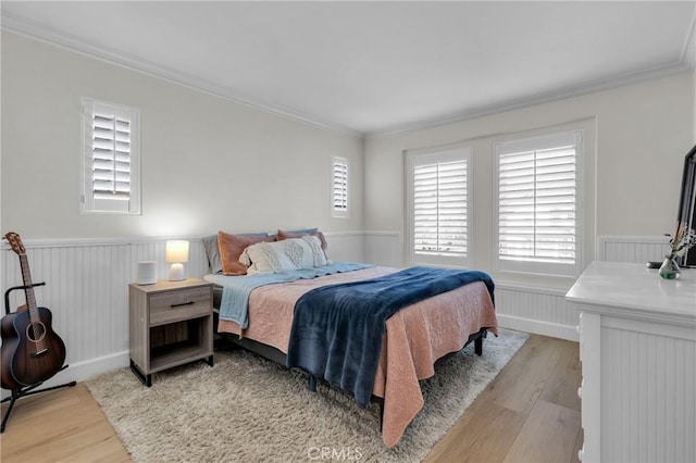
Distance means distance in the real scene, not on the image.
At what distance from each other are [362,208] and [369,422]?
3.60 metres

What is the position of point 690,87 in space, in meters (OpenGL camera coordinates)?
(2.93, 1.23, -2.82)

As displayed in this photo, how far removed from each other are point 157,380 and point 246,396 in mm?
781

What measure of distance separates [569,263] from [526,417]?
2025 mm

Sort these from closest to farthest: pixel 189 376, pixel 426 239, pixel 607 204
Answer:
pixel 189 376 → pixel 607 204 → pixel 426 239

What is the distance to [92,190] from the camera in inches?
104

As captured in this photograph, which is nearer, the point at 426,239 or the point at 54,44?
the point at 54,44

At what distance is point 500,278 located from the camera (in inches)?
156

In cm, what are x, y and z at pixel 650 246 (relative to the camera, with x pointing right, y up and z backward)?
(276, -13, -300)

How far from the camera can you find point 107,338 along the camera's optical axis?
8.89ft

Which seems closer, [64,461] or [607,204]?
[64,461]

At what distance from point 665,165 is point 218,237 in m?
4.18

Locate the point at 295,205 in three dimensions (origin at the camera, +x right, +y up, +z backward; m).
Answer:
(-0.68, 0.33, -4.23)

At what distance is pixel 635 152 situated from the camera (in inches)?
121

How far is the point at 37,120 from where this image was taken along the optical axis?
238cm

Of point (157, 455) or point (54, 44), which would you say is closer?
point (157, 455)

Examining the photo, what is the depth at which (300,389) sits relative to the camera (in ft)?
7.82

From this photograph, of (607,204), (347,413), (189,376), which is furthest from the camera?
(607,204)

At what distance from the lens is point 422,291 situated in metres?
2.21

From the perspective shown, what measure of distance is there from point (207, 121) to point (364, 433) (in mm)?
3086

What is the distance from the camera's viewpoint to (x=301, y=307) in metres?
2.24

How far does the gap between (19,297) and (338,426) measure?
2402mm

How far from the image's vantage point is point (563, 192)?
3.46 meters
